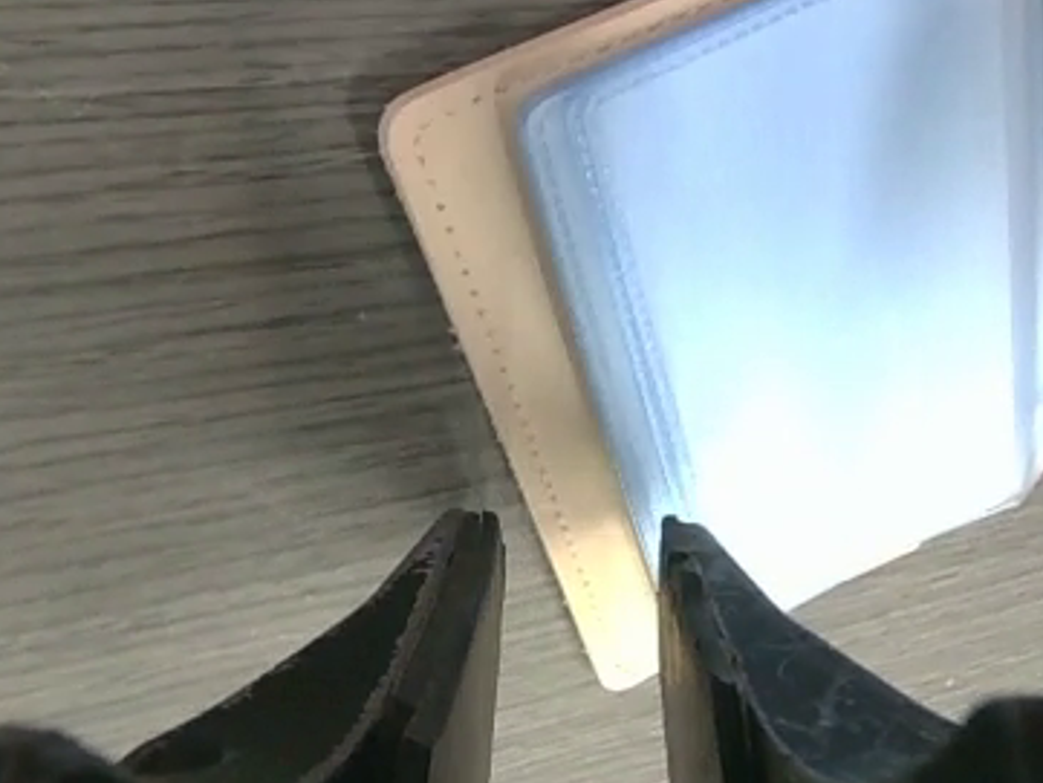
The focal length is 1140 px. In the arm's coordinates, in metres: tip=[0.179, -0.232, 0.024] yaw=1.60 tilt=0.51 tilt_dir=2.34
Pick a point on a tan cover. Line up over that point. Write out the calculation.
Tan cover: at (446, 143)
Going straight down, the gripper lands at: (552, 506)
Offset right in the image ≈ -0.011 m
Offset up in the image ≈ 0.053 m
Image right, in the arm's axes = (cos(yaw), sin(yaw)) = (cos(1.60), sin(1.60)) = (-0.029, 1.000)
Image up, in the arm's axes = (-sin(yaw), cos(yaw)) = (-1.000, -0.029)
Move = offset right * image right + offset up * image up = -0.011 * (-0.029, 1.000) + 0.053 * (-1.000, -0.029) = (-0.053, -0.013) m
New position = tip + move = (0.179, -0.232) + (-0.053, -0.013) = (0.126, -0.245) m
Length of the move = sqrt((-0.053)^2 + (-0.013)^2) = 0.055 m
Lined up before moving (within 0.02 m)? 0.055 >= 0.02, so no
